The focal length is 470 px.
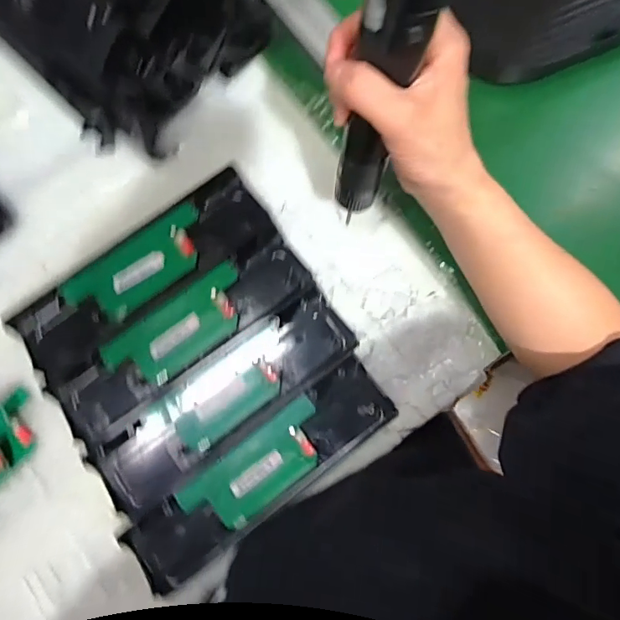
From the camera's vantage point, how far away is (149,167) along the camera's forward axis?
1.484 ft

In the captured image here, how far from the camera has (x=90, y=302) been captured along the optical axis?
1.396ft

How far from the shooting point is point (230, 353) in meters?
0.42

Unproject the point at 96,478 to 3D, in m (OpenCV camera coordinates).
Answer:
(-0.179, 0.142, 0.395)

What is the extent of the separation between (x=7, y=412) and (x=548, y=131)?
61.7 centimetres

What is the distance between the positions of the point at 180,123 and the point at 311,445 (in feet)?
1.08

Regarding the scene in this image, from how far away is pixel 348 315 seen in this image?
43.0cm

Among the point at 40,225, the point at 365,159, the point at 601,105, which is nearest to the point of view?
the point at 365,159

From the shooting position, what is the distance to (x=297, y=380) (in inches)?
16.24

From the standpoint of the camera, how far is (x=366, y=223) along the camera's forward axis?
17.72 inches

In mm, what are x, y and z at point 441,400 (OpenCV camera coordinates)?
(118, 81, 422)

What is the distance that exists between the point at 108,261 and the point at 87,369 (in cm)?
9.9

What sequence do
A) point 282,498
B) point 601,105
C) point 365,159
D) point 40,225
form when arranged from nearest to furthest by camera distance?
point 365,159, point 282,498, point 40,225, point 601,105

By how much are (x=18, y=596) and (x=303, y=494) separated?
0.848 ft

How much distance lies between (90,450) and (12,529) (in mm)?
100

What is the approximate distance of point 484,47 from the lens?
0.51 m

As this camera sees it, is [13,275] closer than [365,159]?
No

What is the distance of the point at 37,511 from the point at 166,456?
12.2cm

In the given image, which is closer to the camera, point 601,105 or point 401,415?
point 401,415

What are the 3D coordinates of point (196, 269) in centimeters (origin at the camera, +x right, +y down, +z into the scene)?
(-10.4, -3.7, 43.1)

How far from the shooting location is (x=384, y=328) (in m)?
0.43

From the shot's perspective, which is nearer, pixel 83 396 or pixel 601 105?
pixel 83 396

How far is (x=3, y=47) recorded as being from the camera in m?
0.48
